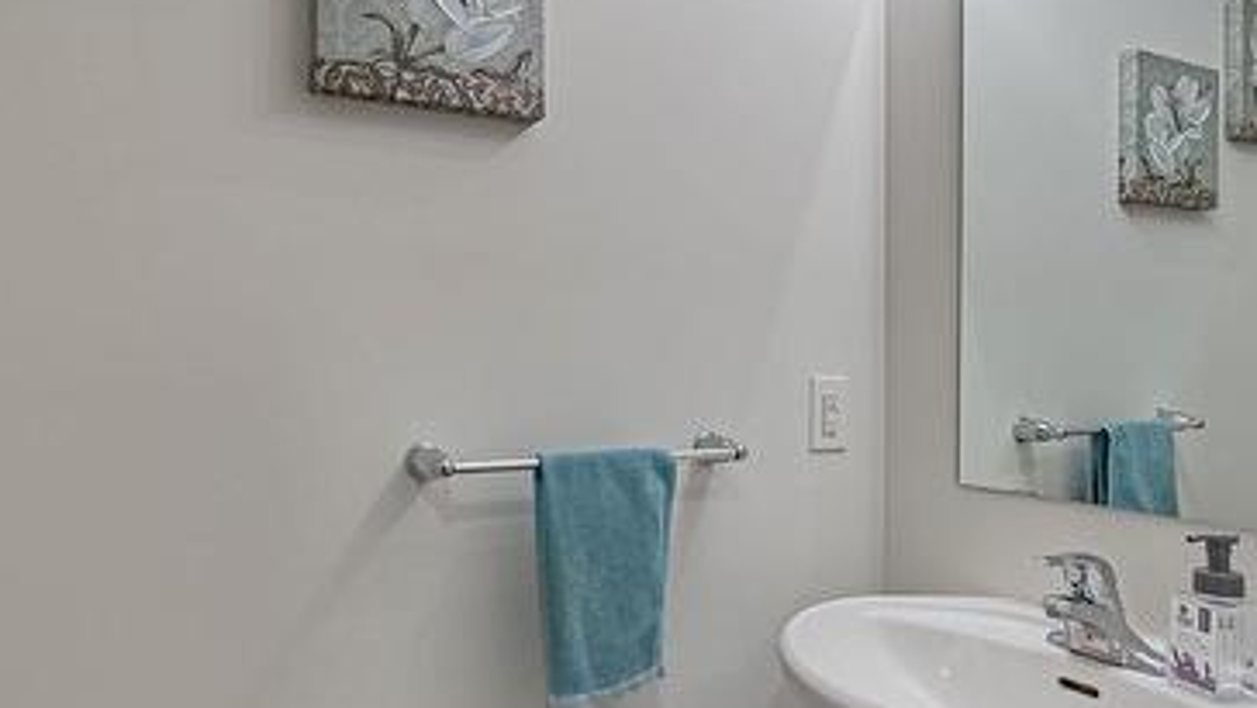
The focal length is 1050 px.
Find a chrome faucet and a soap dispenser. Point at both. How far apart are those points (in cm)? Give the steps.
Chrome faucet: pixel (1096, 616), depth ~ 119.3 cm
Soap dispenser: pixel (1220, 630), depth ~ 107.9 cm
Gap in the image plane ~ 6.6 cm
Depth gap = 119.3 - 107.9 = 11.4 cm
Straight-line distance = sqrt(gap in the image plane**2 + depth gap**2) = sqrt(6.6**2 + 11.4**2) = 13.2 cm
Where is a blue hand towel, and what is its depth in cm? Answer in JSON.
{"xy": [602, 571], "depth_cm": 125.8}
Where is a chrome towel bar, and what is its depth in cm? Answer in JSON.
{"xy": [526, 464], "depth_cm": 122.1}
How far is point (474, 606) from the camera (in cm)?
126.6
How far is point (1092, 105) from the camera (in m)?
1.314
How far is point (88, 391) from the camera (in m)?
1.077
